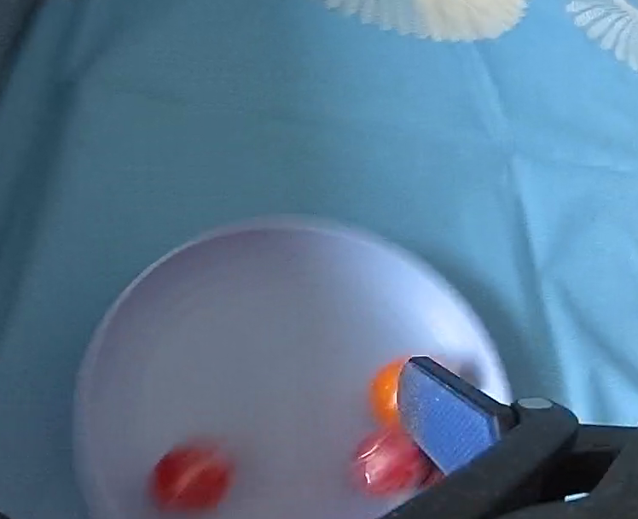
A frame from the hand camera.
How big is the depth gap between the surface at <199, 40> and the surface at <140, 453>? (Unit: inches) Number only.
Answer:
6.2
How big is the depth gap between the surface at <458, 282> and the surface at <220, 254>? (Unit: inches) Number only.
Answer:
2.1
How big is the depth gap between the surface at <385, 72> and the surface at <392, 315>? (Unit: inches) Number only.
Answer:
4.6
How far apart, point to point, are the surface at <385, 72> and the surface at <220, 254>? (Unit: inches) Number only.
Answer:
8.2
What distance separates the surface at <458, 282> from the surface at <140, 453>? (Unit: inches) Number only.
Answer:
7.7
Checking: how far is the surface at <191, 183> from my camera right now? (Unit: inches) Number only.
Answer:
13.3
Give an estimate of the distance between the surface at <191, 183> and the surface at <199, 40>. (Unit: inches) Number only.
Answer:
5.0
